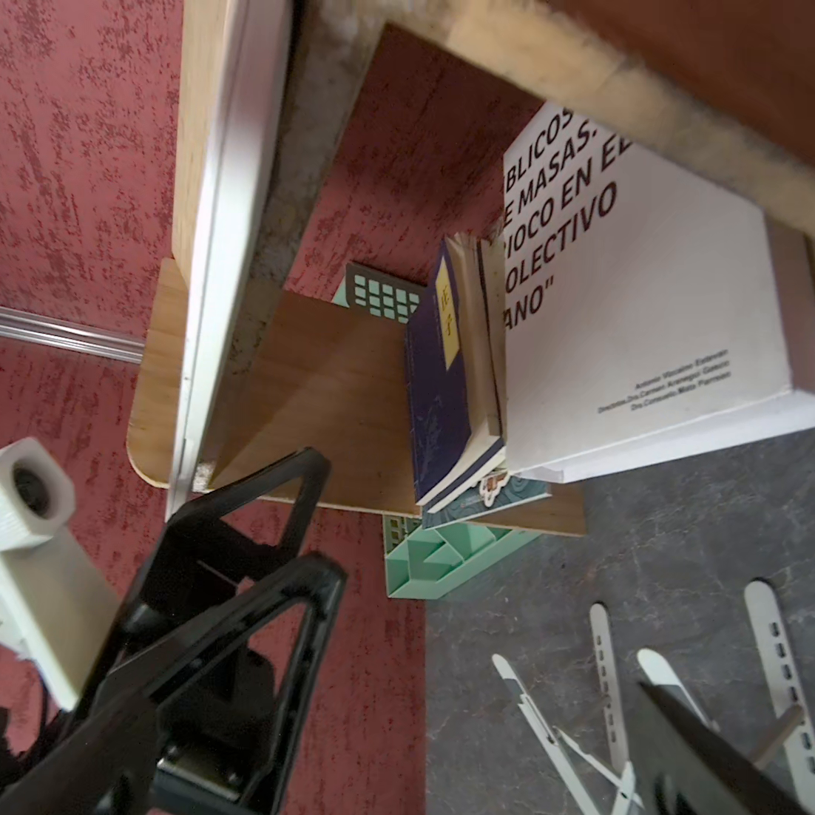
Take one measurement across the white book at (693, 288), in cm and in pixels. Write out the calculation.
Physical size ≈ 16.3 cm
Opposite edges: (506, 293), (814, 285)
Size in the image = √((814 − 506)² + (293 − 285)²) = 308 px
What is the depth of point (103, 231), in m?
0.637
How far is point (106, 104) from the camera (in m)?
0.482
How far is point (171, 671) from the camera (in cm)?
15.2
